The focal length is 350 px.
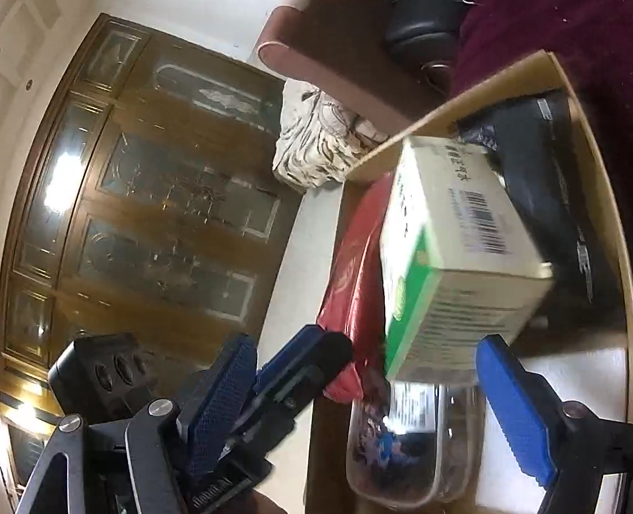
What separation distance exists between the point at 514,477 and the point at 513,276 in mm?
98

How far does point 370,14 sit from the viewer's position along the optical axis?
1.056 metres

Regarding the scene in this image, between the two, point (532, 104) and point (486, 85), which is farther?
point (486, 85)

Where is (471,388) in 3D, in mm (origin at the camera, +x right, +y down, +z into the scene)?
(75, 66, 151)

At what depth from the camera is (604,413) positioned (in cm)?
9.1

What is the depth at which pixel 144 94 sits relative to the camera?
99.78 inches

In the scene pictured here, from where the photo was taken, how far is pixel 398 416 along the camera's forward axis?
172mm

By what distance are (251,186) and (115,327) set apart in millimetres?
1764

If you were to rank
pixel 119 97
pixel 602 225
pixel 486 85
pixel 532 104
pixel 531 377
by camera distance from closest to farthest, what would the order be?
pixel 531 377 → pixel 602 225 → pixel 532 104 → pixel 486 85 → pixel 119 97

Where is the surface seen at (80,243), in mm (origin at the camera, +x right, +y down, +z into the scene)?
(-2051, -95, 2489)

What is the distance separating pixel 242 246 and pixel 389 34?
2.268m

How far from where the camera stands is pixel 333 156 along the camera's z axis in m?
1.866

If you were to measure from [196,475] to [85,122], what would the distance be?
10.817 ft

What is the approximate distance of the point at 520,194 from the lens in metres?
0.129

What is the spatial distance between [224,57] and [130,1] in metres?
1.118

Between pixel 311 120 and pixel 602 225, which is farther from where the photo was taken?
pixel 311 120

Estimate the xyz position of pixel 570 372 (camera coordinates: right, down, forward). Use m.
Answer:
(0.104, 0.051, 0.111)

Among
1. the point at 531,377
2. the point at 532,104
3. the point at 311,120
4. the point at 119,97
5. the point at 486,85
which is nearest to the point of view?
the point at 531,377

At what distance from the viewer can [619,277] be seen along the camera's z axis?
4.01 inches

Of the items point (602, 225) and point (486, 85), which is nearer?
point (602, 225)

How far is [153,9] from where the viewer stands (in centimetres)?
220.7

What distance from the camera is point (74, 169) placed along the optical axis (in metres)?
2.391

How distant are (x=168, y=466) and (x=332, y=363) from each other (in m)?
0.105
